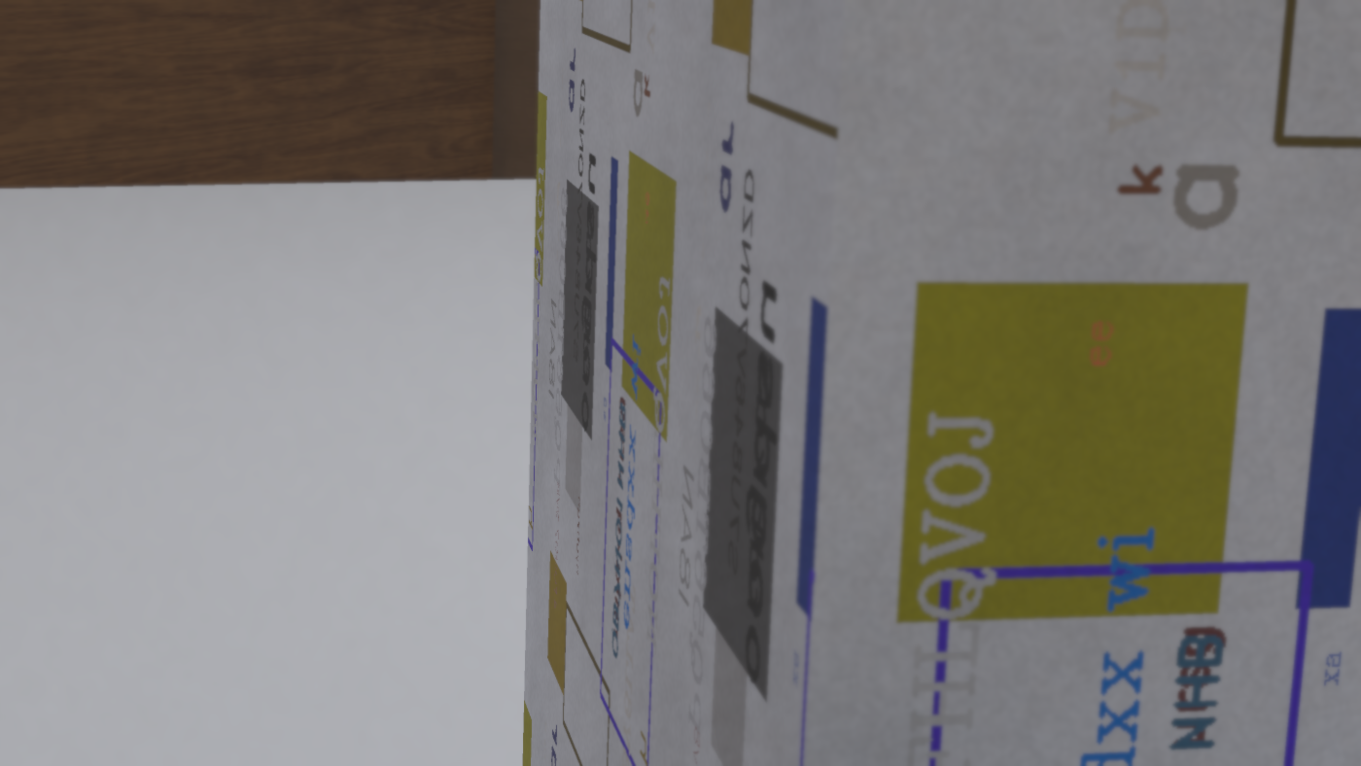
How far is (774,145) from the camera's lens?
0.197 metres

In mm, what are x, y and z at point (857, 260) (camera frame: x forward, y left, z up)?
(179, -14, 10)

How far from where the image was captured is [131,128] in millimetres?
3199

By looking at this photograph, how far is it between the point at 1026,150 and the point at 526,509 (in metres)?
0.466

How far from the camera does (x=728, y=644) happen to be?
216mm

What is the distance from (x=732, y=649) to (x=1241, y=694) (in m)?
0.048

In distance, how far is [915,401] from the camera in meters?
0.183

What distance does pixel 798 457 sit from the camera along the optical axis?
18.9 centimetres

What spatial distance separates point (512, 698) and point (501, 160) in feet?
12.095

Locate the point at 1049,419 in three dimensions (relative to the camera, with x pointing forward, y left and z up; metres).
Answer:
(0.185, -0.031, -0.003)

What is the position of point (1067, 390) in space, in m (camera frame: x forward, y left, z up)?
(0.185, -0.032, -0.001)

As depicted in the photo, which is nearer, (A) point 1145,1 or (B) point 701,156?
(A) point 1145,1

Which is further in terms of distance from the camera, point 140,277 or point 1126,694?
point 140,277

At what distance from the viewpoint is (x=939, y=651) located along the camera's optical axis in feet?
0.617

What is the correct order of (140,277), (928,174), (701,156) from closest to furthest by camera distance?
(928,174)
(701,156)
(140,277)

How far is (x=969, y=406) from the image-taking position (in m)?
0.184

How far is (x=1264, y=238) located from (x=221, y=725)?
325 millimetres

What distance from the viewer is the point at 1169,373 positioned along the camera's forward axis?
187mm

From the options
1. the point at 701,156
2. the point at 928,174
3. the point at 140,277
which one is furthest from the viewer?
the point at 140,277

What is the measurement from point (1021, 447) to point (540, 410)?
0.543 feet

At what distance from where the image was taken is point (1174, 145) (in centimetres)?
18.2

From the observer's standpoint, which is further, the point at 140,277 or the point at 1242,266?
the point at 140,277

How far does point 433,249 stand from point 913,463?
0.922 metres
